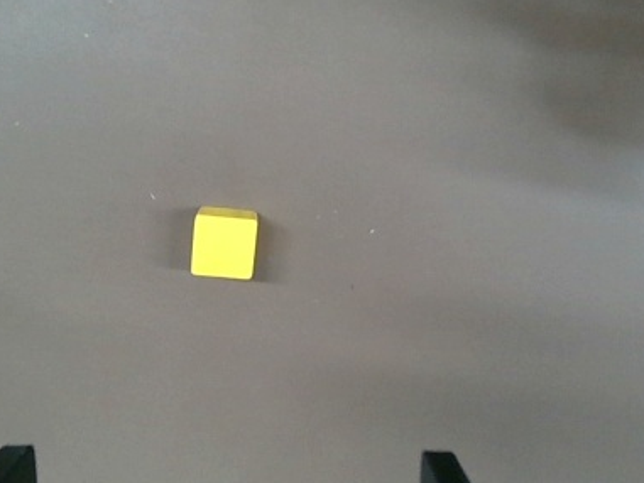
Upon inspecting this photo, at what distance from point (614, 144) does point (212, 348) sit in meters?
0.39

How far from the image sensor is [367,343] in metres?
0.60

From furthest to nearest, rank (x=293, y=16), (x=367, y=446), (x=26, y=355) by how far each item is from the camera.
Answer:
(x=367, y=446)
(x=26, y=355)
(x=293, y=16)

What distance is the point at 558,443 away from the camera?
63.0 centimetres

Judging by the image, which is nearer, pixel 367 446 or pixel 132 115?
pixel 132 115

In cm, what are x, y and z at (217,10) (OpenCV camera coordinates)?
(-8.7, -19.0, 53.1)

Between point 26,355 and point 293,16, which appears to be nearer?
point 293,16

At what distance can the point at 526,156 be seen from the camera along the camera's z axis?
0.57 metres

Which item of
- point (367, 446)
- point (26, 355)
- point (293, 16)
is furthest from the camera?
point (367, 446)

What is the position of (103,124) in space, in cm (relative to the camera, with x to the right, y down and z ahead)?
(-18.5, -10.0, 54.2)

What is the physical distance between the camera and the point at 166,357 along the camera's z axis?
1.926ft

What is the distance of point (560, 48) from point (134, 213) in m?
0.39

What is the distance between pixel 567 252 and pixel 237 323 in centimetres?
29.9

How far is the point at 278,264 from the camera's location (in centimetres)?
57.7

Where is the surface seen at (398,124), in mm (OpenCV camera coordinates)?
(64, -100, 560)

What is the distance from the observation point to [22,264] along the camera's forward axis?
0.56m

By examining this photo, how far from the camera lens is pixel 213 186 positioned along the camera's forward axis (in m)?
0.56

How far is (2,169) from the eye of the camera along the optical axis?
54.3 centimetres

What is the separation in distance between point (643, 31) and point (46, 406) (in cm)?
61.8

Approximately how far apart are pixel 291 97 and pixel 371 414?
297 millimetres

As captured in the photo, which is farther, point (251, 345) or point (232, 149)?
point (251, 345)

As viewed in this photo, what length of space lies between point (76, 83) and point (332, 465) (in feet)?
1.36

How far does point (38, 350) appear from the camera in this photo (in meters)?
0.58
